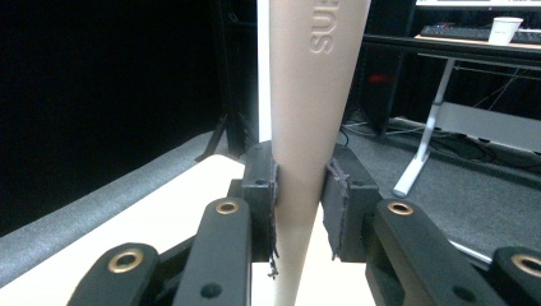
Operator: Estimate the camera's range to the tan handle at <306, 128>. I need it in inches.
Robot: 3.1 inches
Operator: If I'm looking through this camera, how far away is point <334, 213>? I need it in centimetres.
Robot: 8.4 centimetres
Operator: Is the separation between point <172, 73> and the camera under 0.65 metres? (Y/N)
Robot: N
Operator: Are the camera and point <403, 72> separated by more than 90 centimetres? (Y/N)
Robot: Y
